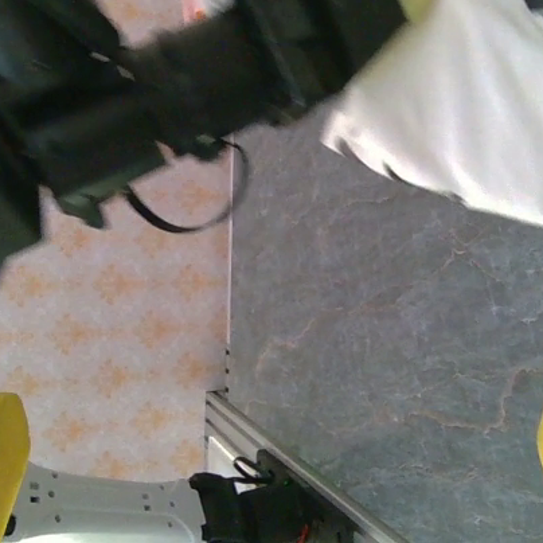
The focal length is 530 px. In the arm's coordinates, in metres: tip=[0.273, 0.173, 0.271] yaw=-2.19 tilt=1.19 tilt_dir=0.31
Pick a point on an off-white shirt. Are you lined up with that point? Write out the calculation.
Off-white shirt: pixel (477, 101)
Spot straight below the gripper: right of the image
Error right in the image: about -0.094 m
Error up in the image: about 0.117 m
Image right, in the arm's axes = (cos(yaw), sin(yaw)) = (cos(-2.19), sin(-2.19)) = (-0.580, -0.814)
Image up, in the arm's axes = (-sin(yaw), cos(yaw)) = (0.814, -0.580)
Move = error right * image right + error up * image up = -0.094 * (-0.580, -0.814) + 0.117 * (0.814, -0.580) = (0.150, 0.009) m
Target = tip + move = (0.273, 0.173) + (0.150, 0.009) = (0.423, 0.182) m
Length of the move = sqrt(0.150^2 + 0.009^2) = 0.150 m
Lined up (within 0.02 m)? 0.150 >= 0.02, so no
